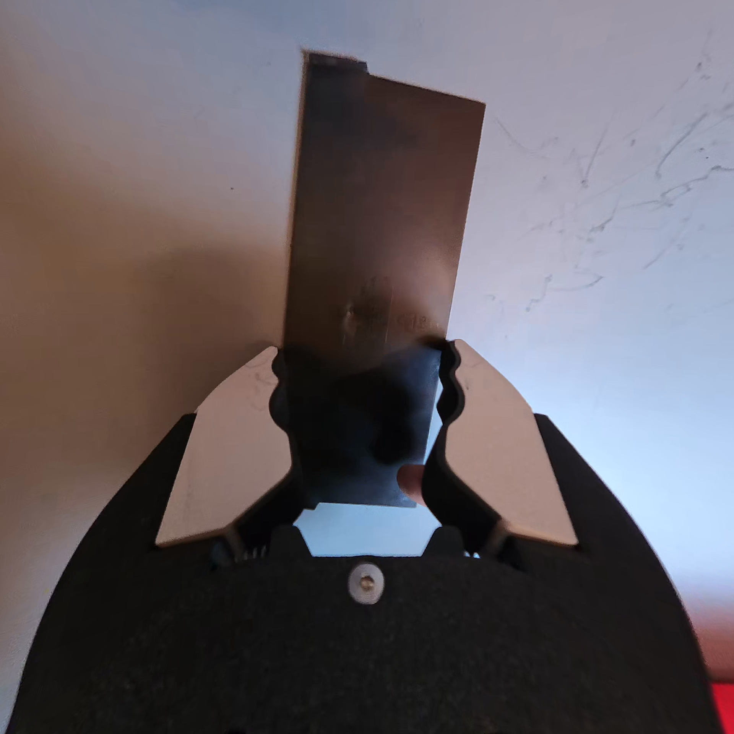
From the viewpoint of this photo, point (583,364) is 15 centimetres away.
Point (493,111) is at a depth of 13 centimetres.
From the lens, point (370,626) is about 4 centimetres away.
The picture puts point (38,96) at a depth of 13 centimetres.
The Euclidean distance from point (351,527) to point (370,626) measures 13 centimetres.
